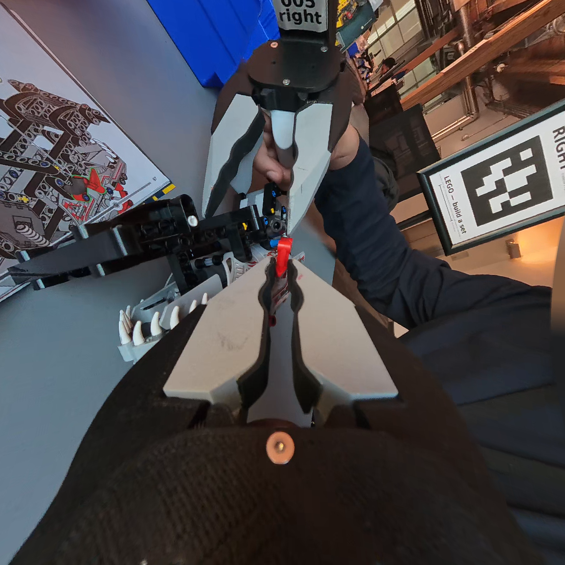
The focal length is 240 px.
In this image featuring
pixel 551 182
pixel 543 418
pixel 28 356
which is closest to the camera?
pixel 28 356

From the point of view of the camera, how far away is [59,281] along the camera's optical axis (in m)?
0.108

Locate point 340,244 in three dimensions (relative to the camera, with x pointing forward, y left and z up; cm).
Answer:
(37.0, -9.1, 6.0)

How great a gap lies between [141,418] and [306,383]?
44mm

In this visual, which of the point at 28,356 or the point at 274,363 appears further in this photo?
the point at 274,363

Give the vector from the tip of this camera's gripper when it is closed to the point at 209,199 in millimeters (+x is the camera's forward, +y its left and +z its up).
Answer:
(13, 51, 43)

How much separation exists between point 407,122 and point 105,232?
1.592 m

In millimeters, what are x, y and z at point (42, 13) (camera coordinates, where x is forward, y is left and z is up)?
(158, 160, 179)

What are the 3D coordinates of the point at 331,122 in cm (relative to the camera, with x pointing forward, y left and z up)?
(16.8, -3.5, 11.3)

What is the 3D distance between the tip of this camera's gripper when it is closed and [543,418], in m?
0.286

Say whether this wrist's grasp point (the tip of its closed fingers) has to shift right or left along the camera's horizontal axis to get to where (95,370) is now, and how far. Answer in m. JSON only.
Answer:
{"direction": "left", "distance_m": 0.095}

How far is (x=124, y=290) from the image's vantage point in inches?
5.63

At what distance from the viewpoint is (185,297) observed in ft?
0.358

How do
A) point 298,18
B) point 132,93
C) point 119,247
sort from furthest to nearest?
point 132,93, point 298,18, point 119,247

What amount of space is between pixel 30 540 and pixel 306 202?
0.550 ft

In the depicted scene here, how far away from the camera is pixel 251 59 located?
18.5cm

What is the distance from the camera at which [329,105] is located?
0.565ft

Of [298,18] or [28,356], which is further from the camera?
[298,18]

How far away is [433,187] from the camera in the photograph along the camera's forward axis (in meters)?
0.611

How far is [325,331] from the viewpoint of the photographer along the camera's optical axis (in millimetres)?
83

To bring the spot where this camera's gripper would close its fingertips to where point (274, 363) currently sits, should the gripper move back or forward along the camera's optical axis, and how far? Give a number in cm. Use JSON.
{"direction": "forward", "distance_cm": 7.3}

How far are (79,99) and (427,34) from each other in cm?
710.3

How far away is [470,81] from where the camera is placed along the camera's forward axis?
4617 millimetres

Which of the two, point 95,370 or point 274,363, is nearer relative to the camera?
point 95,370

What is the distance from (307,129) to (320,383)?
17.1 cm

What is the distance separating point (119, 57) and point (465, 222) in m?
0.749

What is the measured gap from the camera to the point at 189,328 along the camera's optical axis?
0.084 metres
